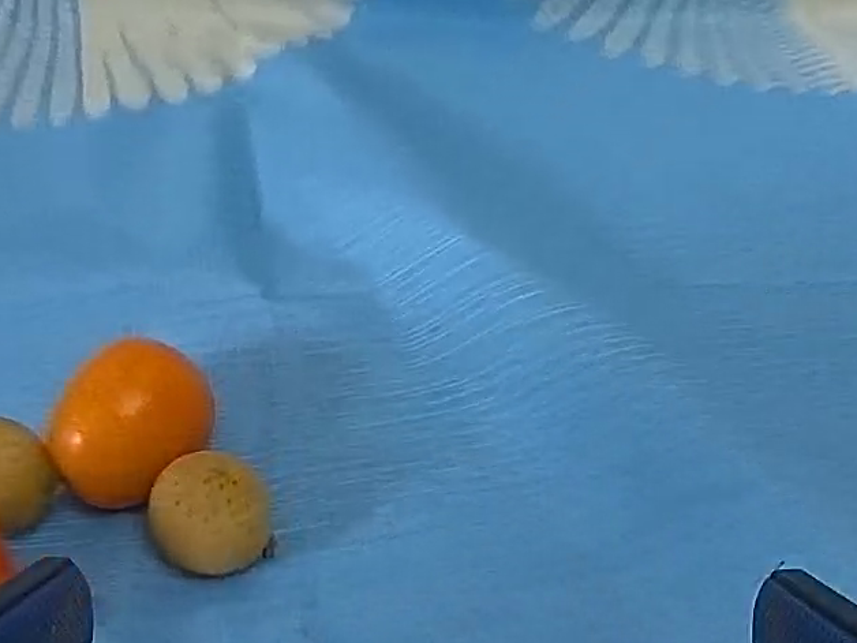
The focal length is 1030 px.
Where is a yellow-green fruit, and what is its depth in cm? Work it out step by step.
Location: (204, 504)
Edge pixels: (209, 451), (209, 575)
Span in the image = 575 - 451 = 124 px
Real span ~ 2.6 cm
Depth = focal length * real span / span in the image = 1030 * 2.6 / 124 = 21.6 cm
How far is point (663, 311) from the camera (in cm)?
26.2
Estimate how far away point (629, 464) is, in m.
0.216
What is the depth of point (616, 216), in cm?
29.6
